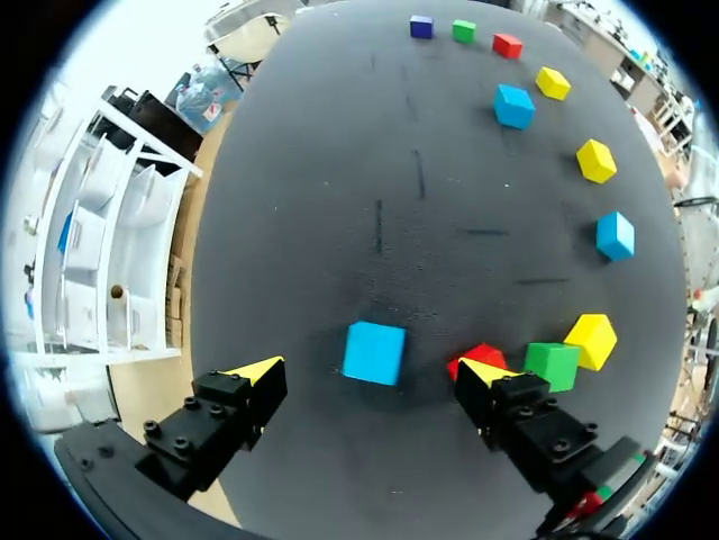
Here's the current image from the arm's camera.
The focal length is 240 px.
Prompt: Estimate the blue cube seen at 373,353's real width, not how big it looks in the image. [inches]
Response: I'd say 1.2 inches.

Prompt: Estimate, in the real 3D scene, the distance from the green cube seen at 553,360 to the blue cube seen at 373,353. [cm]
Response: Best guess: 11.4 centimeters.

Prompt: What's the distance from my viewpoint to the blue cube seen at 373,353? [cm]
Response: Roughly 12.5 centimeters from the viewpoint.

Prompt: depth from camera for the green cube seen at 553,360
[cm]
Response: Somewhere near 10.8 centimeters.

